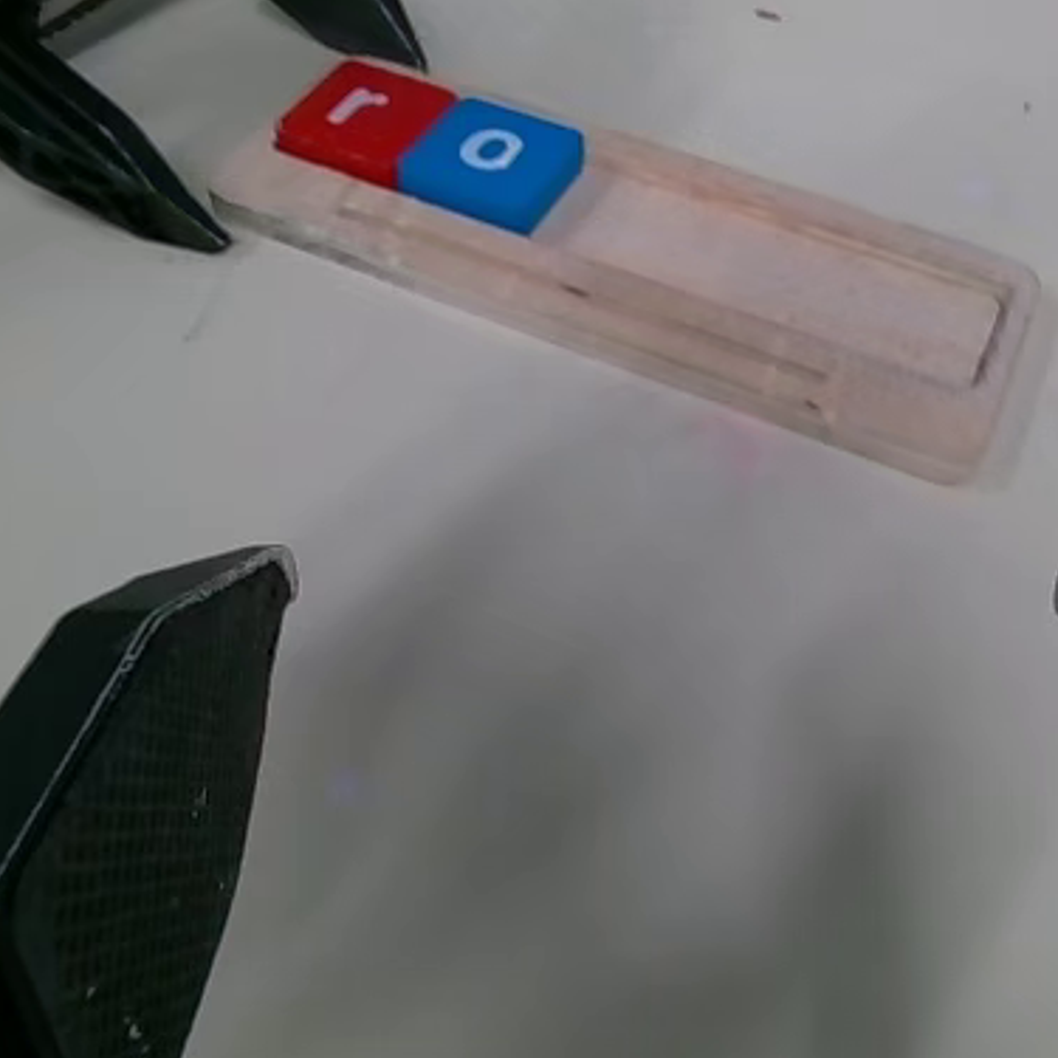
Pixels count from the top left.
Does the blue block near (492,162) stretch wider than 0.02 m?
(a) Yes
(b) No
a
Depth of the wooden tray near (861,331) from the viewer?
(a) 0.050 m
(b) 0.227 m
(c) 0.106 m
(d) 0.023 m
b
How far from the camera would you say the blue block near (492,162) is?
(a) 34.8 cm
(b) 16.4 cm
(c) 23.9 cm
c
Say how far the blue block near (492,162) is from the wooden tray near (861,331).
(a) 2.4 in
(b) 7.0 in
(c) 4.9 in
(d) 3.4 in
d
